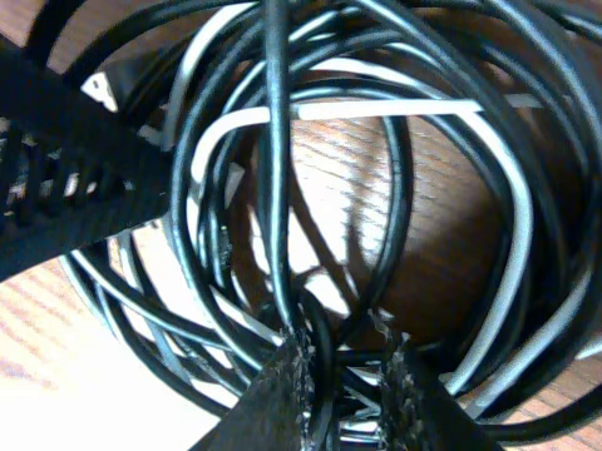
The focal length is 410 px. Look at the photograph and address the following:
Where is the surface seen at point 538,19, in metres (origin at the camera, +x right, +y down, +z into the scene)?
(0.046, -0.040, 0.074)

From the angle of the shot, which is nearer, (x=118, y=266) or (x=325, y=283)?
(x=325, y=283)

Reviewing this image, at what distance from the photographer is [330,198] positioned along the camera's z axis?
4.36 inches

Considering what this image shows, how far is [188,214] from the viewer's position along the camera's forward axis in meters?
0.110

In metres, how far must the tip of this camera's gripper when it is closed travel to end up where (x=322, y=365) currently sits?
0.006

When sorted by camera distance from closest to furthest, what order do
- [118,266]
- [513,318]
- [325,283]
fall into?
[513,318], [325,283], [118,266]

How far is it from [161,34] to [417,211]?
8.9 centimetres

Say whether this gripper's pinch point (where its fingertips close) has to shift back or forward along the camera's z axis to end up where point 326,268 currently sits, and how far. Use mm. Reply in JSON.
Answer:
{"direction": "forward", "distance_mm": 20}

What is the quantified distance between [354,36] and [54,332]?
151 millimetres

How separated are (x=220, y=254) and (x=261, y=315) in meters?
0.020

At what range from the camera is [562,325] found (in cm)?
8.5

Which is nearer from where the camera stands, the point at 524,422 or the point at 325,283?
the point at 524,422

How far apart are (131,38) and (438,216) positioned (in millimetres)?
92

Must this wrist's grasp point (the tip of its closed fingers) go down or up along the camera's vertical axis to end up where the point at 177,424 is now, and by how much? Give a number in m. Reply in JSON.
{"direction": "down", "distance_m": 0.035}

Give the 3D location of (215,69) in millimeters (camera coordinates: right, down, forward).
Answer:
(-20, -37, 97)

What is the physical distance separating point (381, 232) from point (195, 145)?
52 millimetres

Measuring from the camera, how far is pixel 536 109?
0.089m

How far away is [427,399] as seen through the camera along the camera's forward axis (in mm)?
62

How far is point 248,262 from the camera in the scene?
4.90 inches

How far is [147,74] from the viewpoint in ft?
0.363

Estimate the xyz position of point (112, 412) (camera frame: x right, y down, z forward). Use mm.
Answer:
(-70, 70, 157)

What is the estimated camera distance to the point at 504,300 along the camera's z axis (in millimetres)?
88

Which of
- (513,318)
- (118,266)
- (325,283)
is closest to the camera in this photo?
(513,318)

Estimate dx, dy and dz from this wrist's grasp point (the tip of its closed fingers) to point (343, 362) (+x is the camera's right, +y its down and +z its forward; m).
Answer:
(0.003, 0.002, 0.013)

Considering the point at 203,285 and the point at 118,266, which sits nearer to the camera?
the point at 203,285

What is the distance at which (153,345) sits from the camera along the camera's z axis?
13.5 cm

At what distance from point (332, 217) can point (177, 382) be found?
70mm
